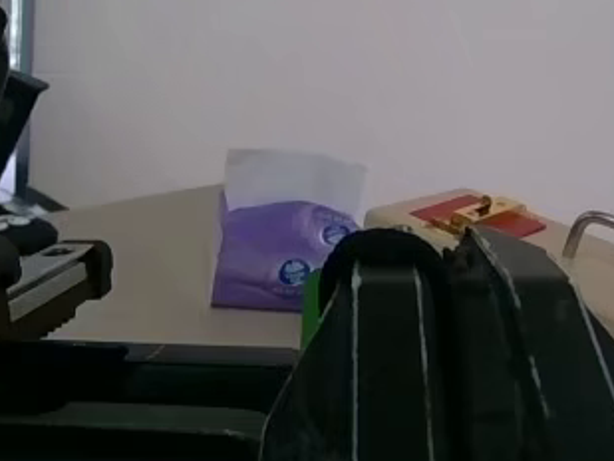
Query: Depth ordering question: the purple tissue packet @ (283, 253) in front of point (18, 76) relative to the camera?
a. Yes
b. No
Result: a
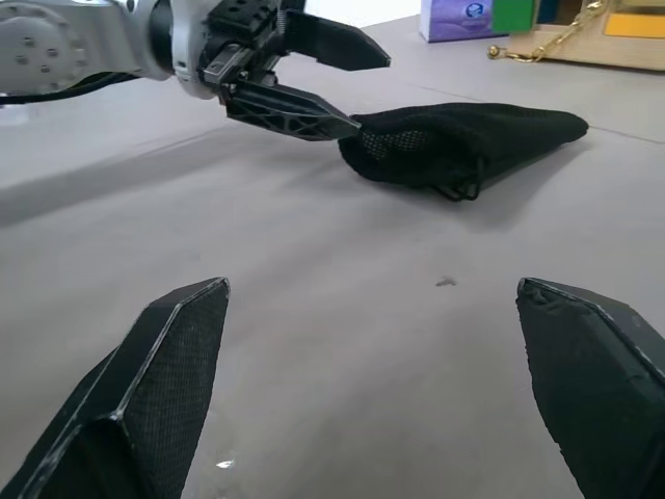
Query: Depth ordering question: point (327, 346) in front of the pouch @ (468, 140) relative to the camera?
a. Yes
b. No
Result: a
